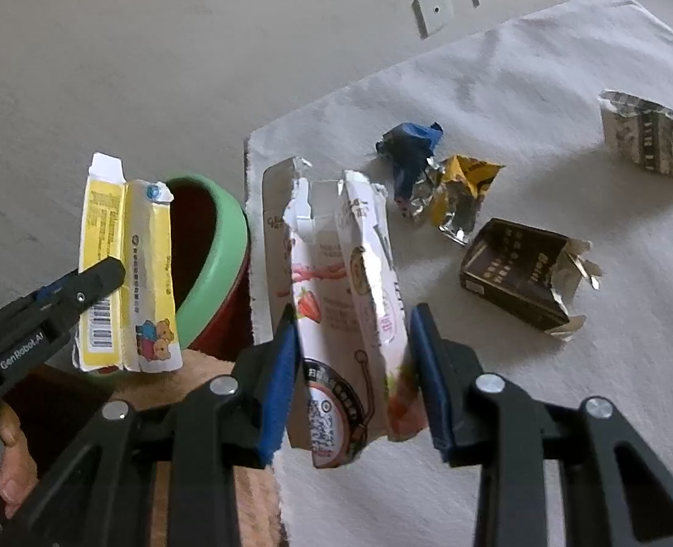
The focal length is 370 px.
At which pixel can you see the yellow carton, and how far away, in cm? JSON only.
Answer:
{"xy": [128, 265], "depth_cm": 19.9}

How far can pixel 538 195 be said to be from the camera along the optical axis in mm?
235

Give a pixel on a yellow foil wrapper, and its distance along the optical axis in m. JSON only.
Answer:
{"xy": [458, 196], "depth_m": 0.228}

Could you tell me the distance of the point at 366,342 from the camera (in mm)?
101

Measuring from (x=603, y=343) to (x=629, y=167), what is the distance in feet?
0.454

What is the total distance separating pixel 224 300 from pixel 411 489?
0.192 m

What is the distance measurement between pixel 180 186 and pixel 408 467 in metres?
0.343

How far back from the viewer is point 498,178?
0.255m

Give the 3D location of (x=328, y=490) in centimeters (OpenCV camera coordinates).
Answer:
(-0.7, 13.7, 20.6)

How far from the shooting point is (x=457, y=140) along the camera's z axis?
285 millimetres

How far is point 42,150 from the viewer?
0.378 metres

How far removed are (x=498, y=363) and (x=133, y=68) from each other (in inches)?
20.69

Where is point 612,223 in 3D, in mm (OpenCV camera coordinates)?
(187, -27, 202)

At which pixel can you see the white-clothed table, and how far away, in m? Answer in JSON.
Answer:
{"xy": [662, 323], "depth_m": 0.162}

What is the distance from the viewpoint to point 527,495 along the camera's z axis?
0.047m

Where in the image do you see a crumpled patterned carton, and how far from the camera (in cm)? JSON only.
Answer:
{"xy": [652, 129], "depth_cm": 17.2}

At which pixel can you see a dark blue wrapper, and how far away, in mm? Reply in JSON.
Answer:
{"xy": [407, 148], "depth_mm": 210}

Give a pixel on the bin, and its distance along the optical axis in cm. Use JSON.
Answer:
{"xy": [213, 252], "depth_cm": 28.6}

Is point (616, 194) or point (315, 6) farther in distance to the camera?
point (315, 6)

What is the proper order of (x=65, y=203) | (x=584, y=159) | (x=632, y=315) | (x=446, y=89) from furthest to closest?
(x=65, y=203) → (x=446, y=89) → (x=584, y=159) → (x=632, y=315)

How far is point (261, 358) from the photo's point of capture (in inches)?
3.69

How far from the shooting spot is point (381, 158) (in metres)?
0.308

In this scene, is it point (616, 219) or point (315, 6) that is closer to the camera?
point (616, 219)
